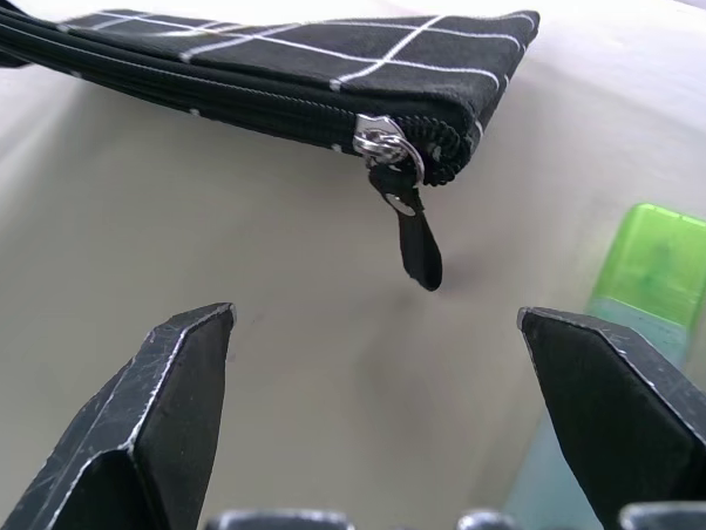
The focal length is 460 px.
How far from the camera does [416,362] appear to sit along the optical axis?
0.462 ft

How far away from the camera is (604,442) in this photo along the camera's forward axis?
0.073 metres

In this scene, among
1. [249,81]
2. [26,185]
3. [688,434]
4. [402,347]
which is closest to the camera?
[688,434]

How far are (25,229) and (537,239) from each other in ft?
0.673

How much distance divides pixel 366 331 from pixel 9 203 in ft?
0.572

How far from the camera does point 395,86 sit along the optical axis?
0.104 meters

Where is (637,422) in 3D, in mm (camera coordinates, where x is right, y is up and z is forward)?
(40, -22, 66)

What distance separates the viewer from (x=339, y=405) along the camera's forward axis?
0.137 metres

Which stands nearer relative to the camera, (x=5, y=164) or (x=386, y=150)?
(x=386, y=150)

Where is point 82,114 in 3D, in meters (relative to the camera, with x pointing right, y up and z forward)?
(-0.129, 0.072, 0.217)

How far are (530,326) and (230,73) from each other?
0.305ft

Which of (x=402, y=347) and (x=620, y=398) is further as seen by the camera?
(x=402, y=347)

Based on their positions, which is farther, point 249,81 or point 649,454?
point 249,81

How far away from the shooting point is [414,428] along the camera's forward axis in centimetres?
13.2

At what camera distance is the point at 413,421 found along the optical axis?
13.3 cm

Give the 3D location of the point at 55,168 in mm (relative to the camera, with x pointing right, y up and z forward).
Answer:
(-135, 44, 206)

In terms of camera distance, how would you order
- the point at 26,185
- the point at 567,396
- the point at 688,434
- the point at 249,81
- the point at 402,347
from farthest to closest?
the point at 26,185, the point at 402,347, the point at 249,81, the point at 567,396, the point at 688,434

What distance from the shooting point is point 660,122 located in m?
0.165

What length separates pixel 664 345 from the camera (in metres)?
0.126

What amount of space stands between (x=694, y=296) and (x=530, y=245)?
46 mm

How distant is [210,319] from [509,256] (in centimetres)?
10.2

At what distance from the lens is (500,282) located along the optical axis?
148 mm
